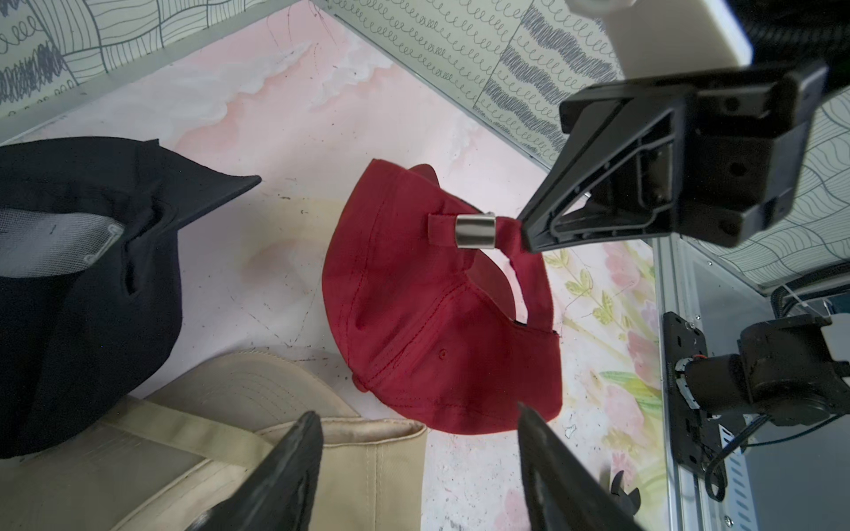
A robot ignoring depth compares the image sizes of the red cap at pixel (435, 345) and the silver buckle at pixel (473, 225). Would it underestimate or overestimate the true size of the red cap at pixel (435, 345) relative to the silver buckle at pixel (473, 225)?
Underestimate.

Measuring distance in pixels from the image's bottom edge, which of the red cap at pixel (435, 345) or the silver buckle at pixel (473, 225) is farther?
The silver buckle.

Discarding the one that sits lower in the picture, which of the red cap at pixel (435, 345) or the silver buckle at pixel (473, 225) is kept?
The silver buckle.

